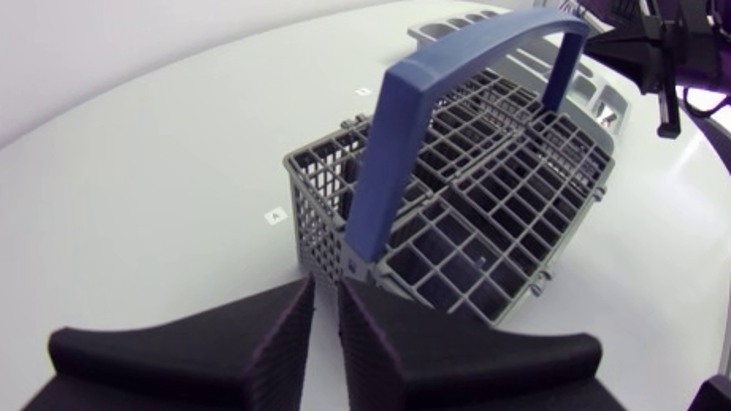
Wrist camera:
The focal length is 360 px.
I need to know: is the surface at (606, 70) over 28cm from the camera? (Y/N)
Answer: Y
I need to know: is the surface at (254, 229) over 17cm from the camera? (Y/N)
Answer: Y
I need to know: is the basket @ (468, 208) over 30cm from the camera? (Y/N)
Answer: N
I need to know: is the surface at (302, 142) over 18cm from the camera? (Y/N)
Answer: Y
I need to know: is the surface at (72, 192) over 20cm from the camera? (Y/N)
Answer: Y
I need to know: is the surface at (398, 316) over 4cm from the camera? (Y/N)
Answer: Y
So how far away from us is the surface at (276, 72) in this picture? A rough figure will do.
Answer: The camera is 49cm from the surface at (276, 72).
